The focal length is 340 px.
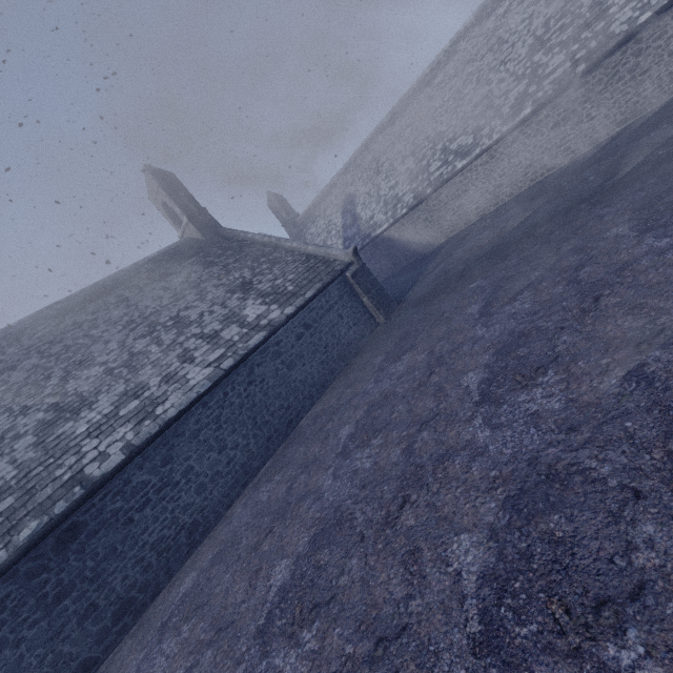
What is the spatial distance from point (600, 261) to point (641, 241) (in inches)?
26.1

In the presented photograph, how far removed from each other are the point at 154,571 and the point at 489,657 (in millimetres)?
7990

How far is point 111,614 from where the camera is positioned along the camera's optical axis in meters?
7.22

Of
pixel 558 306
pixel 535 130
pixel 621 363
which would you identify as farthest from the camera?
pixel 535 130

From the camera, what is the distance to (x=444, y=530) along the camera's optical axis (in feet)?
13.3

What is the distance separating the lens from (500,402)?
5.27 m

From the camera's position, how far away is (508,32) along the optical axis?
17078 mm

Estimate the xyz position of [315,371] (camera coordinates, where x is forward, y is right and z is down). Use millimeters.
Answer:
(12023, -733, 1259)

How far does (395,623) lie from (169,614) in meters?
5.70

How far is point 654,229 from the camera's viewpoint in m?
6.29

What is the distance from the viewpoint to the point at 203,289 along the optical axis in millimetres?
13539

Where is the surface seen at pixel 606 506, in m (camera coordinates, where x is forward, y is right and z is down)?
(3.11, 2.50, 1.57)

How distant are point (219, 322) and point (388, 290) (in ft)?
36.3

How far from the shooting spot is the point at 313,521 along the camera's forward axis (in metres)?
6.03

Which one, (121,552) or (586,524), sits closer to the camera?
(586,524)

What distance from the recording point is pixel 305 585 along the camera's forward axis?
16.0ft

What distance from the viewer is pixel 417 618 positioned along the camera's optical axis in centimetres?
343

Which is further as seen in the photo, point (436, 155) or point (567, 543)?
point (436, 155)

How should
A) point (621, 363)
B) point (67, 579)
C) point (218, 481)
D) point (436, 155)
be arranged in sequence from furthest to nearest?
point (436, 155), point (218, 481), point (67, 579), point (621, 363)

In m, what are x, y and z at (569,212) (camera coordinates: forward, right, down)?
(10.08, 6.98, -3.70)

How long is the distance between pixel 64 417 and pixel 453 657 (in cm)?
1035

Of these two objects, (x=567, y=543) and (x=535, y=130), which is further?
(x=535, y=130)

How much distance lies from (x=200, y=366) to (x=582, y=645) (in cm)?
985
